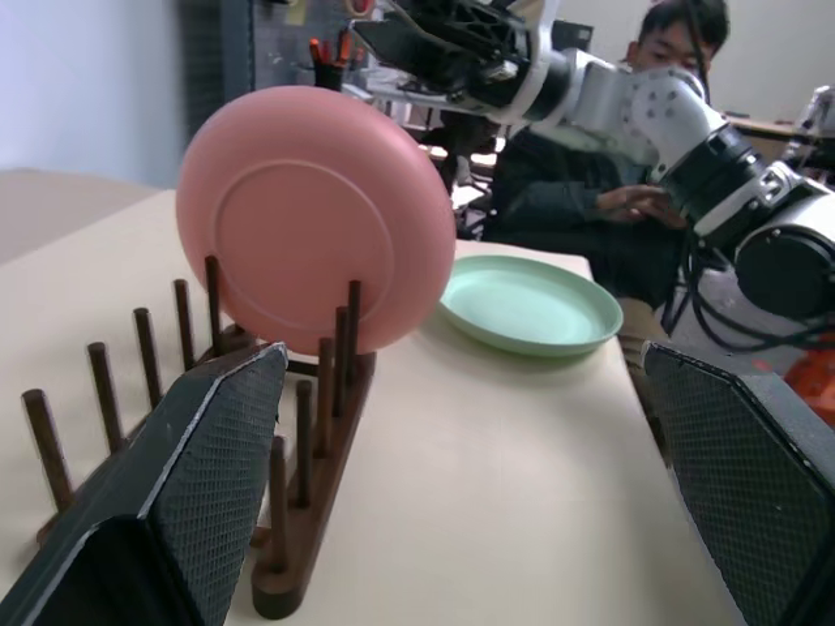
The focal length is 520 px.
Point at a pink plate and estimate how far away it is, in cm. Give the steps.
Pixel: (311, 196)
Opposite edges: (224, 106), (405, 333)
Apparent span = √((405 − 224)² + (333 − 106)²) = 290 px
True span ≈ 17.6 cm
Depth = focal length × true span ÷ apparent span = 520 × 17.6 ÷ 290 = 31.6 cm
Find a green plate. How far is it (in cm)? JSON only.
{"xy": [519, 305], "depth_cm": 54.9}
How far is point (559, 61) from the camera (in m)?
0.370
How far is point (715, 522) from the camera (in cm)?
7.7
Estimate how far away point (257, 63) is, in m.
1.020
